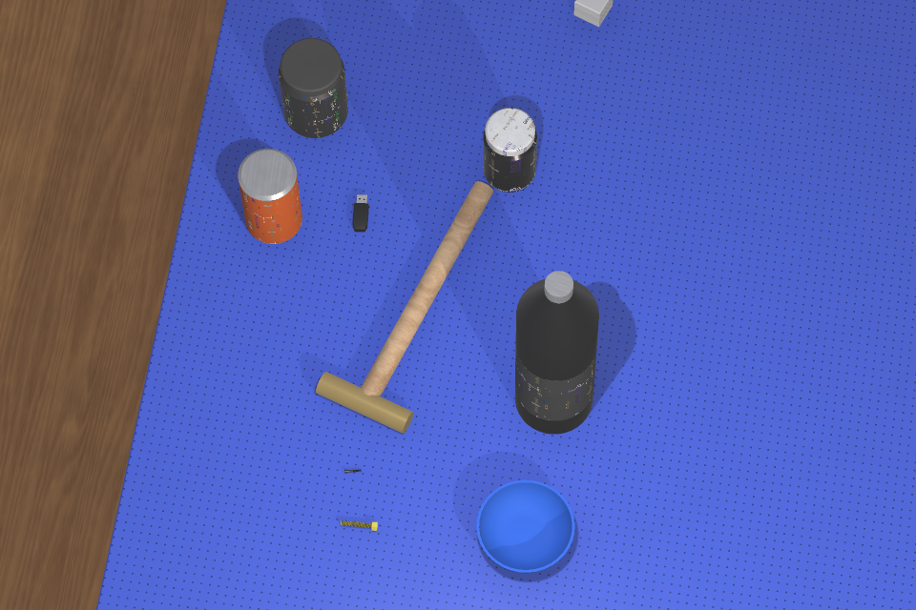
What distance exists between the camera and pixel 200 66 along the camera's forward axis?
465.8 centimetres

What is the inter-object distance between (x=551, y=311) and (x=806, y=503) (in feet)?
1.365

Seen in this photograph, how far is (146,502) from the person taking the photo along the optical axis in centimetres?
348.3

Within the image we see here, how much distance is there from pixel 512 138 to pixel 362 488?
43.2cm

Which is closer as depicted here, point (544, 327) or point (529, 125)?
point (544, 327)

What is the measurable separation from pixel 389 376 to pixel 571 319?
12.70 inches

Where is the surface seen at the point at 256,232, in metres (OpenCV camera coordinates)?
(-0.232, -0.084, 3.590)

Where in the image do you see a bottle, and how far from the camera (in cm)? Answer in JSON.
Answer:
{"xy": [555, 354], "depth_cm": 330.3}

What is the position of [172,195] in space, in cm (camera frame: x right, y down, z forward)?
(-41.8, -16.0, 457.1)

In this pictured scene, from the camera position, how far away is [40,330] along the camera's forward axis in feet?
14.716

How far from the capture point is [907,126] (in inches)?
144.30

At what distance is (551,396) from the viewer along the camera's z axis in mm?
3409

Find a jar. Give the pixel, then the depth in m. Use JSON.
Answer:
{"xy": [313, 88], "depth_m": 3.562}

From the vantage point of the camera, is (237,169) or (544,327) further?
(237,169)

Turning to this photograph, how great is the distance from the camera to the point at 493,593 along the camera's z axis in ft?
11.272

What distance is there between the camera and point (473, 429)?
3.515m

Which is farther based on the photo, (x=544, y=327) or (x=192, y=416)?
(x=192, y=416)

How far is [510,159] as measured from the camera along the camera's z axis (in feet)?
11.662

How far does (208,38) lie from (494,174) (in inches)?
46.50
